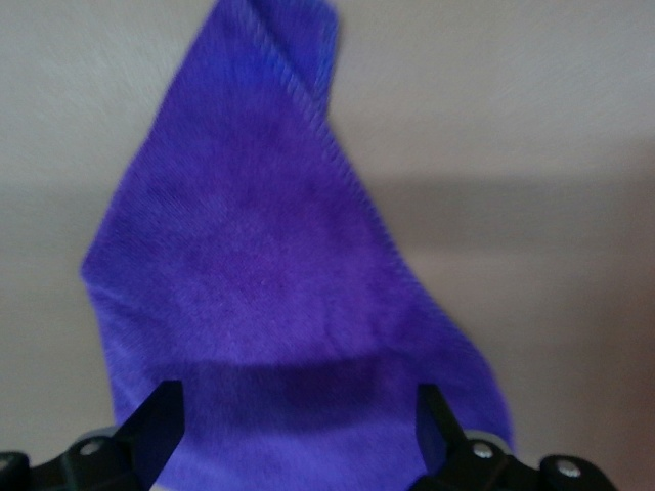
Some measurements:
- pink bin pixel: pink bin not found
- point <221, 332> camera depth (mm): 170
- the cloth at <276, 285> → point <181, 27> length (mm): 107
